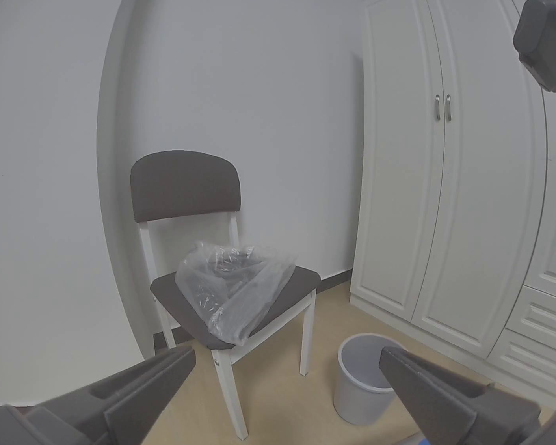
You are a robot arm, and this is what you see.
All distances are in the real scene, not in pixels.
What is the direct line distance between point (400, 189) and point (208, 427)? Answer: 1.174 metres
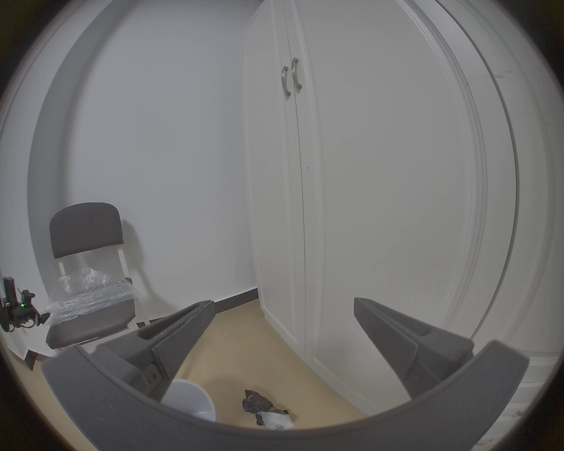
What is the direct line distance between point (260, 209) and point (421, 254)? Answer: 0.525 metres
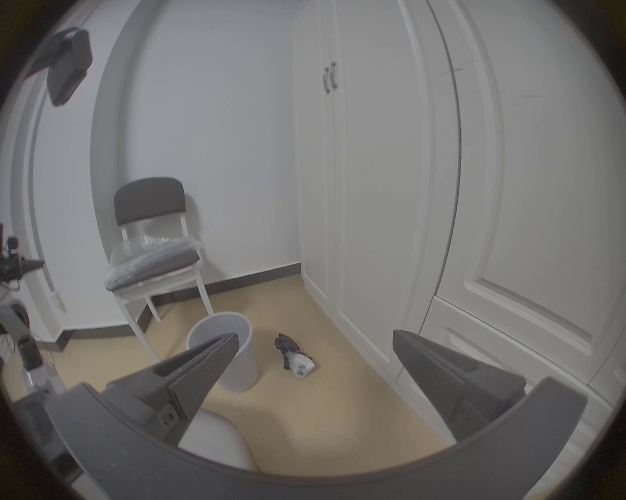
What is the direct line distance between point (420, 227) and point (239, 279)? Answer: 1.140 metres
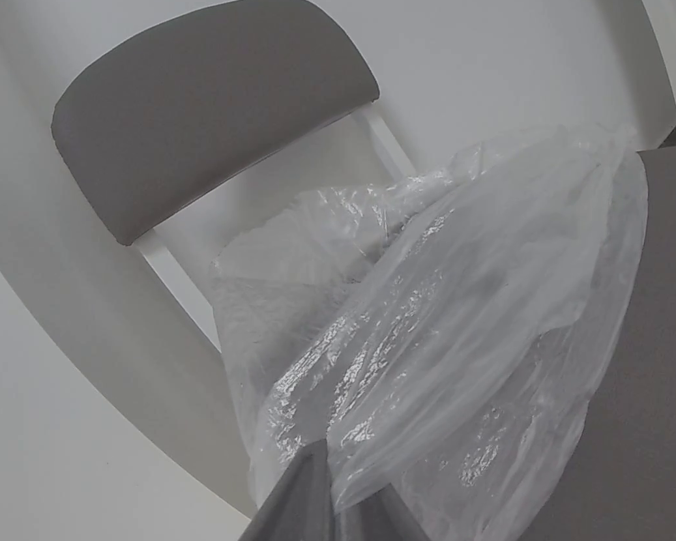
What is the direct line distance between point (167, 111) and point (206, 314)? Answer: 0.217 metres
